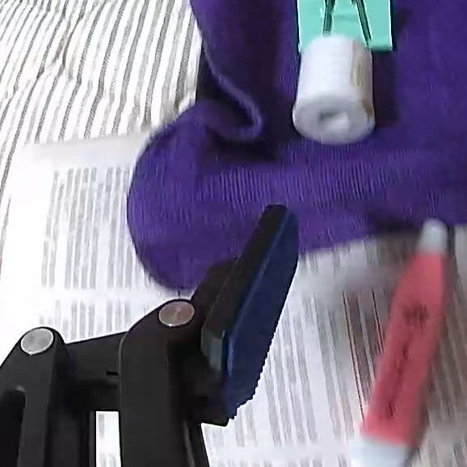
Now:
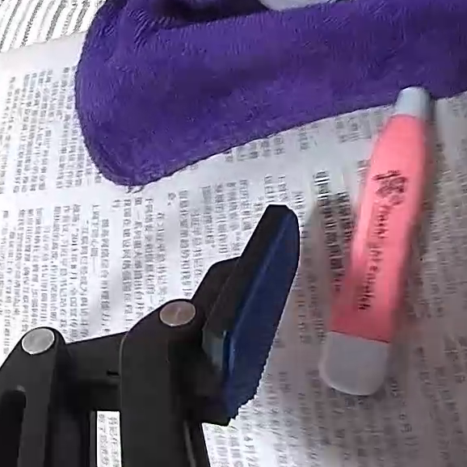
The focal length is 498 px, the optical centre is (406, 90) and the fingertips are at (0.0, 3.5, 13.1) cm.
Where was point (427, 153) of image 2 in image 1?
[445, 285]
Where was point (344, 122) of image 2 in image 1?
[372, 247]
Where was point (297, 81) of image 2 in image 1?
[333, 217]
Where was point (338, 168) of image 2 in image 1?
[368, 291]
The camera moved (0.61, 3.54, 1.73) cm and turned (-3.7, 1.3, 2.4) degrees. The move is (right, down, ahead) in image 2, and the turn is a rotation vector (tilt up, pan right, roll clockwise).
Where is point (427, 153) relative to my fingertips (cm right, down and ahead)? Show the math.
In image 1: (445, 285)
Lens distortion: too large to triangulate
Depth ~ 13.9 cm
Right of the camera = (x - centre x) * depth / focal length = (427 - 406) * 13.9 / 498 = 0.6 cm
Down from the camera = (y - centre y) * depth / focal length = (153 - 90) * 13.9 / 498 = 1.8 cm
From the fingertips = (right, down, depth) - fingertips = (0.6, 1.8, 13.9) - (0.0, 3.5, 13.1) = (0.6, -1.7, 0.8) cm
Would the fingertips close on that exact spot? maybe
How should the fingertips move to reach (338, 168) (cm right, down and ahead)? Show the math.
In image 1: (368, 291)
Lens distortion: too large to triangulate
Depth ~ 14.6 cm
Right of the camera = (x - centre x) * depth / focal length = (338 - 406) * 14.6 / 498 = -2.0 cm
Down from the camera = (y - centre y) * depth / focal length = (168 - 90) * 14.6 / 498 = 2.3 cm
From the fingertips = (right, down, depth) - fingertips = (-2.0, 2.3, 14.6) - (0.0, 3.5, 13.1) = (-2.0, -1.2, 1.5) cm
Would the fingertips close on that exact spot? no
